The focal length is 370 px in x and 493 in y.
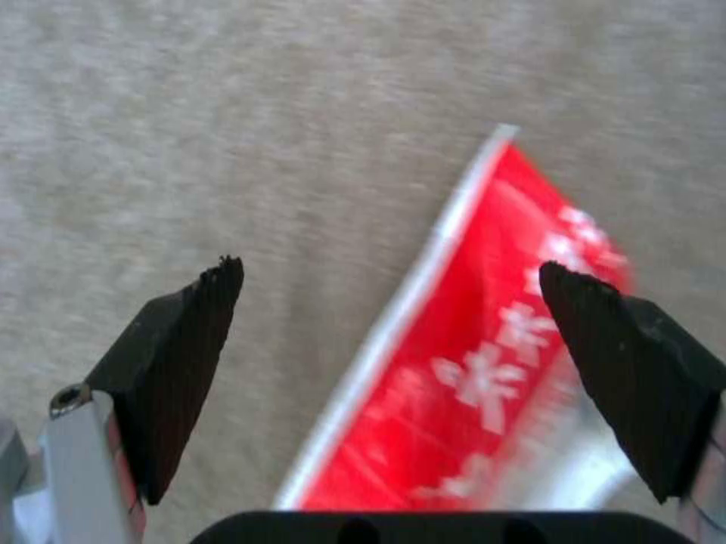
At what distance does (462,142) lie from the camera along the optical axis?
0.190 metres

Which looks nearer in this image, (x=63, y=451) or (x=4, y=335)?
(x=63, y=451)

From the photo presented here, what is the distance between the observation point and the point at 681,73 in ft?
0.586

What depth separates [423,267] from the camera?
17.7 centimetres

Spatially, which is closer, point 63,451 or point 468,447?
point 63,451

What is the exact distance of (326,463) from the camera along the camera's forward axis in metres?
0.181

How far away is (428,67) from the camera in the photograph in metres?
0.194

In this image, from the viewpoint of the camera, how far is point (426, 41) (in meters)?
0.195

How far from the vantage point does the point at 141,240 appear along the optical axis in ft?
0.668

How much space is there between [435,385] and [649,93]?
0.149 meters

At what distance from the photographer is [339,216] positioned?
0.193m

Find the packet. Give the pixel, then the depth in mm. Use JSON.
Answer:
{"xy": [485, 363], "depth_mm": 169}

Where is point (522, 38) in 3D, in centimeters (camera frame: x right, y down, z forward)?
(8.1, -9.1, 18.9)

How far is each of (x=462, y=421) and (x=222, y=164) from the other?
0.159 meters

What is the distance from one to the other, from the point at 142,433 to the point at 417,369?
12.3 centimetres

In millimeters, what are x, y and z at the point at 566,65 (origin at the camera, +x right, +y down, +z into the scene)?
(102, -79, 186)

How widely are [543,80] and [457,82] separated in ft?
0.141
